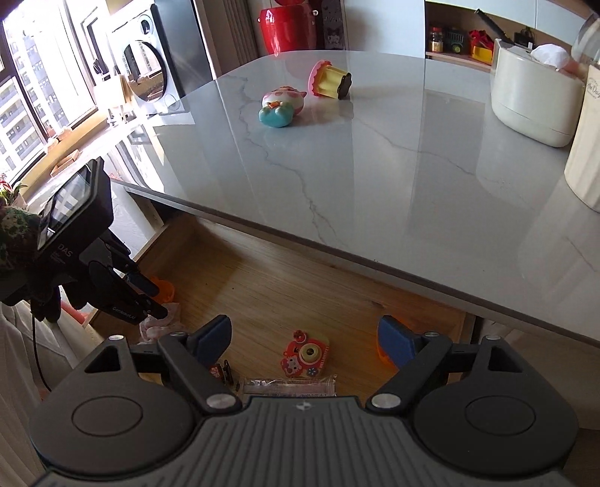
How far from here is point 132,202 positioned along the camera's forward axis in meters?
0.33

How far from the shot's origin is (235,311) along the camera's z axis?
336 mm

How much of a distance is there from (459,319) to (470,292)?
0.395 feet

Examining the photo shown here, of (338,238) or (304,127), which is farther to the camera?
(304,127)

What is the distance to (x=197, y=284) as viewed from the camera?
37.0 cm

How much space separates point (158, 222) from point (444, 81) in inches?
19.92

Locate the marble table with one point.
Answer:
[338,169]

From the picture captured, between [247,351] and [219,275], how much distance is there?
12.1 centimetres

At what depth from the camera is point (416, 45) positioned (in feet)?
3.53

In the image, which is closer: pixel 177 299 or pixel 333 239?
pixel 333 239

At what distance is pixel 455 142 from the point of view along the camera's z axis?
0.24m

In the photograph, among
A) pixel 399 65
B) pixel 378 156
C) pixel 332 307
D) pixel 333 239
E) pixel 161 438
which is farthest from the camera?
pixel 399 65

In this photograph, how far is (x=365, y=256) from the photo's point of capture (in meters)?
0.17

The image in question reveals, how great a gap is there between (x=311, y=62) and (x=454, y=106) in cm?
32.7

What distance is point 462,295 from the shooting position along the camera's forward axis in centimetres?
14.6

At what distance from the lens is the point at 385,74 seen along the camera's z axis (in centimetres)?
37.8

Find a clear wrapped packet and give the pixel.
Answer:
[289, 386]

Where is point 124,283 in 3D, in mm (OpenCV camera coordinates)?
(-188, 32, 248)

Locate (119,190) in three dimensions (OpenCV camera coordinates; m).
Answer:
(-0.250, -0.084, 0.312)
